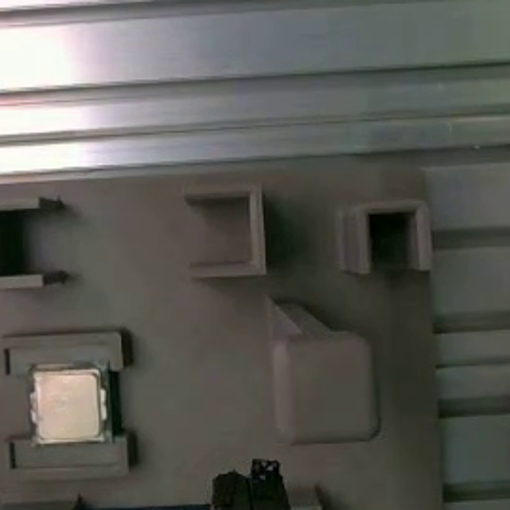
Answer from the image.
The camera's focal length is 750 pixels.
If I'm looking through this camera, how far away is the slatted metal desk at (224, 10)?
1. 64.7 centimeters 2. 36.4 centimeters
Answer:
2.
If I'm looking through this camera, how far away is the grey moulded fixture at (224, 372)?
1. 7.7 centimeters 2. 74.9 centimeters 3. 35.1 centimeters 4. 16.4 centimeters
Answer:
3.
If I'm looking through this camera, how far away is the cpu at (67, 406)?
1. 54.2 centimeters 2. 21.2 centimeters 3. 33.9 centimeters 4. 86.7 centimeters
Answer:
3.
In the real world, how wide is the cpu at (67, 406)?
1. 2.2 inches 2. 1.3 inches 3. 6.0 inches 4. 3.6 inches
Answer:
2.
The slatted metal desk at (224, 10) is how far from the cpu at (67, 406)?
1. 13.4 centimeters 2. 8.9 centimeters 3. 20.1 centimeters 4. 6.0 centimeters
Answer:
3.
